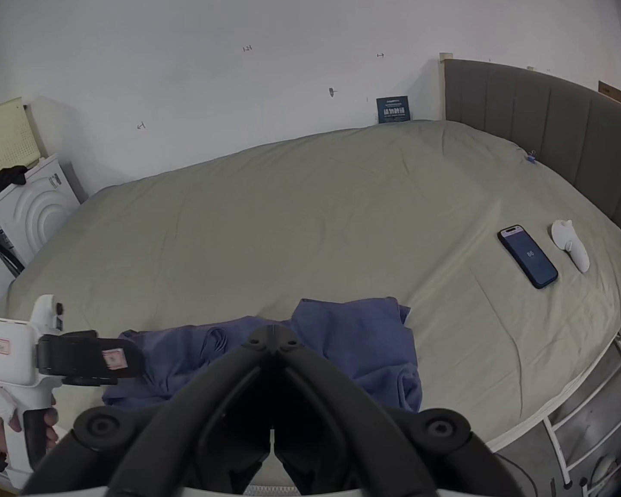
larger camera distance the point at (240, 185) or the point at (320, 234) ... The point at (240, 185).
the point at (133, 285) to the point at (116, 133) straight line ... 1065 mm.
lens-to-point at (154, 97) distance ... 858 mm.
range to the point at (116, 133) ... 922 mm.
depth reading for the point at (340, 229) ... 492 mm.
